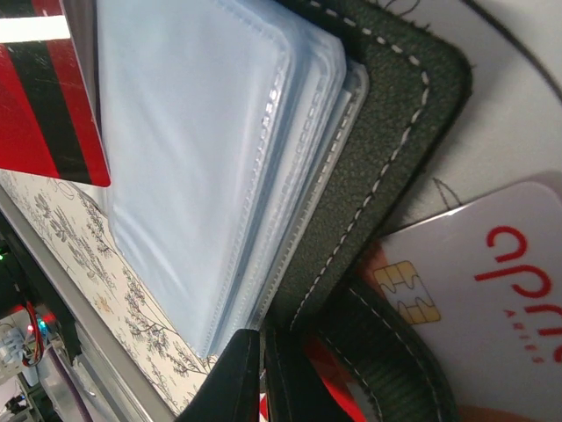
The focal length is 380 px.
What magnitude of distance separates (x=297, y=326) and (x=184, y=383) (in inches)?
4.41

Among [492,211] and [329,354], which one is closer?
[492,211]

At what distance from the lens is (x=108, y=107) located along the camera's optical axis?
0.09m

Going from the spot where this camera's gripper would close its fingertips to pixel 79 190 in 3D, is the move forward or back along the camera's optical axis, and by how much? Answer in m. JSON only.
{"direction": "forward", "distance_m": 0.078}

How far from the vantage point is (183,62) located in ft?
0.22

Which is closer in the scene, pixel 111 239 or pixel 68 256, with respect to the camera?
pixel 111 239

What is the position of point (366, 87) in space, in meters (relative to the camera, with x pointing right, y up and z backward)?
(0.011, 0.016, -0.049)

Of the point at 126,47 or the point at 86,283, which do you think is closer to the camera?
the point at 126,47

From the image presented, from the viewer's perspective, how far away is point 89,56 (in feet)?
0.29

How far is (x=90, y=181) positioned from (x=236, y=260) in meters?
0.07

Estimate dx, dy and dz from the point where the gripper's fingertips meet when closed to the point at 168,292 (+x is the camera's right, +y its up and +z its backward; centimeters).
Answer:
(-3.2, 0.9, -2.1)

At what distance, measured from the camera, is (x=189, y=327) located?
0.11 meters

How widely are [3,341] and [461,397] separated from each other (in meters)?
0.83

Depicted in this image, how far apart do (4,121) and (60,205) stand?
0.12 m

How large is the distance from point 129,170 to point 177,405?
139mm

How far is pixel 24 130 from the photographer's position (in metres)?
0.10

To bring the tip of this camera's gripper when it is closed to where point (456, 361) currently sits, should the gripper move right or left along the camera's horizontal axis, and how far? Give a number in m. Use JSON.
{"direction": "right", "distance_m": 0.032}

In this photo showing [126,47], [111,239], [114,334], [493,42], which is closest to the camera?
[493,42]

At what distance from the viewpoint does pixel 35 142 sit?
105 mm

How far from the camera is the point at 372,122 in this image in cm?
5.1

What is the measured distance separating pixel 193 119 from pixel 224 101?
0.01 meters

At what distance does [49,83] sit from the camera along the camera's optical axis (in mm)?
92

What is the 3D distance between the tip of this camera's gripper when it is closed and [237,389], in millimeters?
33

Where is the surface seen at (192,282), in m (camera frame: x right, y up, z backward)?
(-0.024, -0.019, -0.099)

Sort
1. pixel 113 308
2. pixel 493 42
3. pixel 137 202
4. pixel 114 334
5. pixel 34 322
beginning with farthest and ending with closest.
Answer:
1. pixel 34 322
2. pixel 114 334
3. pixel 113 308
4. pixel 137 202
5. pixel 493 42

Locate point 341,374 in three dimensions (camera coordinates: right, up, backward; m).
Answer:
(0.013, -0.035, -0.081)

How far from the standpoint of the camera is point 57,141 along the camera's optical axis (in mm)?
104
